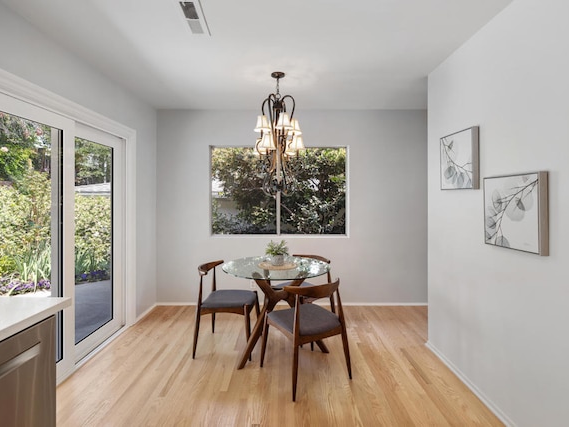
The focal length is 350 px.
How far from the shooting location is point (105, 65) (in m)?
2.89

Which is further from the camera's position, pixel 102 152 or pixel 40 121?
pixel 102 152

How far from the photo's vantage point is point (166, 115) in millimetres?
4377

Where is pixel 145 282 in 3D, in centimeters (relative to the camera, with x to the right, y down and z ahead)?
(-164, 81, 407)

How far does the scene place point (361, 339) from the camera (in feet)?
11.0

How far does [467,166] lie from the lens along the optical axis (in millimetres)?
2520

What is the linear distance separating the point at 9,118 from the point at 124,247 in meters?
1.80

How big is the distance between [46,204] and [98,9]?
4.41 ft

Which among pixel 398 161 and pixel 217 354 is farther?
pixel 398 161

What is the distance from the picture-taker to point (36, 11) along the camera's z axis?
2055 mm

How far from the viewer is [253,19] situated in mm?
2222

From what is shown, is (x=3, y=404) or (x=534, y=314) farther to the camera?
(x=534, y=314)

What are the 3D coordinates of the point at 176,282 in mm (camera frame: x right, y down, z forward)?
(-1377, 877, 4394)

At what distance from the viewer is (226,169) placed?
14.8ft

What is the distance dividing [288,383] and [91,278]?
195cm

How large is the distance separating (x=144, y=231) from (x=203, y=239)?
72 centimetres

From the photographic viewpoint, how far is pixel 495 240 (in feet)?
7.28

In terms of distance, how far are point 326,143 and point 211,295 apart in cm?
240

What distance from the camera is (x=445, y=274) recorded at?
2.91 m

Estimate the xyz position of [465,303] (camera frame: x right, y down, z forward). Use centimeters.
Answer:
(132, 66, 260)

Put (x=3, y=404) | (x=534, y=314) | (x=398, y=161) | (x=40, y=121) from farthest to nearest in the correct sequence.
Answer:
(x=398, y=161)
(x=40, y=121)
(x=534, y=314)
(x=3, y=404)

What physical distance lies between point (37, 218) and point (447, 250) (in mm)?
3074

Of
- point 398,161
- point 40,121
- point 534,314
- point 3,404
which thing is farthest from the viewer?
point 398,161
